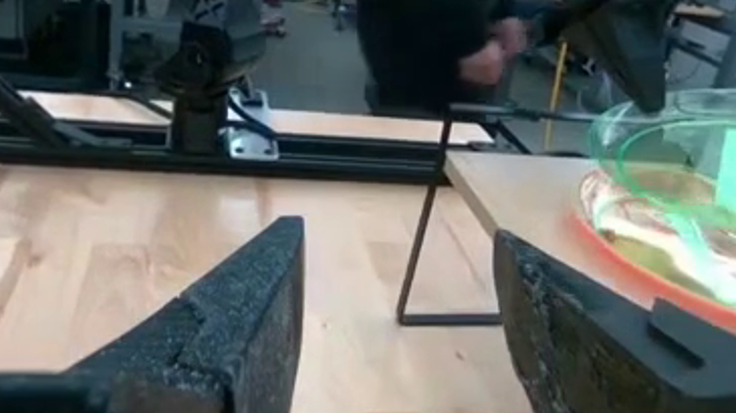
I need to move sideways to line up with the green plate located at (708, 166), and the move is 0.227 m to the right.
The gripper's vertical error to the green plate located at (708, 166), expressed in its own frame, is 0.108 m down.
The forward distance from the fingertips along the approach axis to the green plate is 0.271 m.
